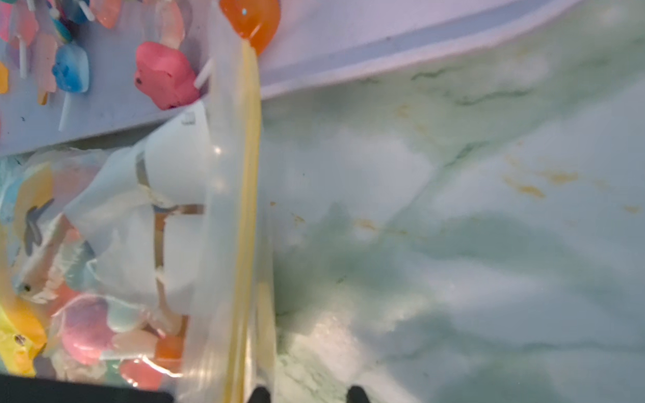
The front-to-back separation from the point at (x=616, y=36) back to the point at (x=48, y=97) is 11.3 cm.
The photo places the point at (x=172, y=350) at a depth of 11.0 cm.
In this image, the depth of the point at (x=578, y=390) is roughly 8.5 cm.
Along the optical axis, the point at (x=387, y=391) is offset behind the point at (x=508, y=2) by 2.6 cm.
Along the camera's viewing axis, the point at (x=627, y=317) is 8.0 cm out.
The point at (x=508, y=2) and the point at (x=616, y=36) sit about 2.2 cm from each other.
